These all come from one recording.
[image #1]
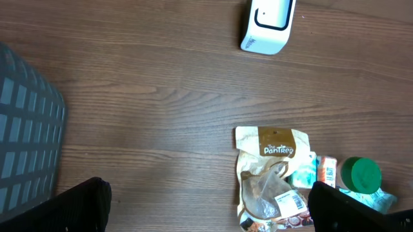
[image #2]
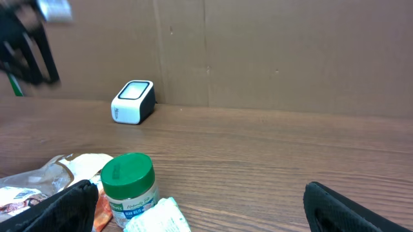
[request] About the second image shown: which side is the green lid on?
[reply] left
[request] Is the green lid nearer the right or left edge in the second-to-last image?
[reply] right
